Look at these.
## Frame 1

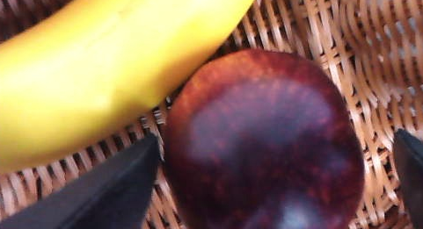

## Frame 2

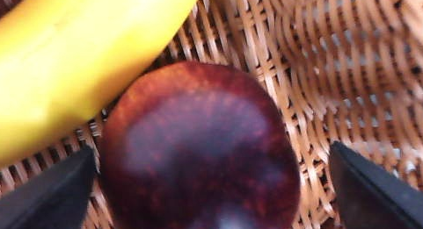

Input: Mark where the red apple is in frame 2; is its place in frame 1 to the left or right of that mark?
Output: Right
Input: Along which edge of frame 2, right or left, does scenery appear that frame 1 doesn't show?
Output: Right
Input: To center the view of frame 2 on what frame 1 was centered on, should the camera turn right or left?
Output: Left
